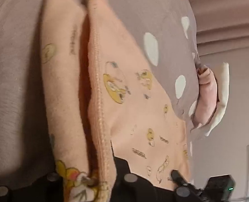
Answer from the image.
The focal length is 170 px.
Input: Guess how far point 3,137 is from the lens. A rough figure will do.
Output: Around 7 centimeters.
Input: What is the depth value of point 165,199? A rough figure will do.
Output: Its depth is about 7 centimeters.
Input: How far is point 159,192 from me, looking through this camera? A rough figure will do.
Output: 7 centimeters or so.
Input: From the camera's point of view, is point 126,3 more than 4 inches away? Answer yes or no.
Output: Yes.
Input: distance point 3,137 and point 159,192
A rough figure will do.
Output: About 8 centimeters.
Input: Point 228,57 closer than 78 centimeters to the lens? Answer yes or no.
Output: No.
